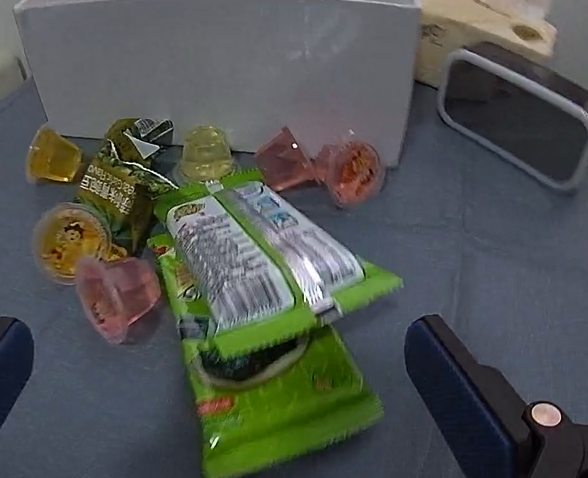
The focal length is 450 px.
**Report the depth value at the spot at pixel [566, 353].
A. 45.0 centimetres
B. 21.6 centimetres**
B.

**The spot at pixel [290, 113] and the spot at pixel [409, 135]: which one is nearer to the camera?
A. the spot at pixel [290, 113]
B. the spot at pixel [409, 135]**
A.

**I need to know: is the spot at pixel [107, 402] nearer the camera than the spot at pixel [259, 78] is?
A. No
B. Yes**
B.

**Can you measure the spot at pixel [107, 402] to the spot at pixel [259, 78]?
A. 4.8 centimetres
B. 13.0 centimetres
C. 7.9 centimetres
D. 21.5 centimetres**
D.

**How far is the spot at pixel [45, 25] from me, looking through this camera?
A. 47.0 centimetres
B. 13.9 centimetres
C. 25.6 centimetres
D. 7.6 centimetres**
C.

